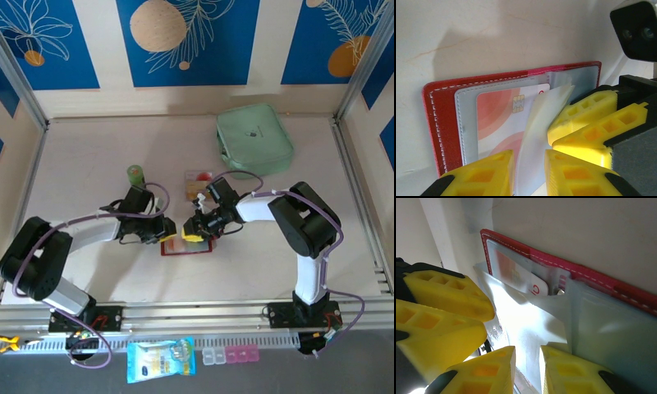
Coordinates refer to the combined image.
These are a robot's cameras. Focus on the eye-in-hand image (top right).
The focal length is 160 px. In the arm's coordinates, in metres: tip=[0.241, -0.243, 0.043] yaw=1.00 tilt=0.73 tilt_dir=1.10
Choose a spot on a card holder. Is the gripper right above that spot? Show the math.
Card holder: pixel (436, 118)
Where the gripper would land: (509, 141)
Offset right in the image ~ -0.038 m
Offset up in the image ~ 0.030 m
Image right, in the arm's axes = (cos(yaw), sin(yaw)) = (cos(1.00), sin(1.00)) = (0.540, 0.841)
Image up, in the arm's axes = (-sin(yaw), cos(yaw)) = (-0.841, 0.540)
Move = offset right * image right + offset up * image up = -0.038 * (0.540, 0.841) + 0.030 * (-0.841, 0.540) = (-0.046, -0.016) m
New position = tip + move = (0.241, -0.243) + (-0.046, -0.016) = (0.195, -0.259) m
Distance to move = sqrt((-0.046)**2 + (-0.016)**2) = 0.049 m
Lined up (within 0.02 m)? 0.049 >= 0.02, so no
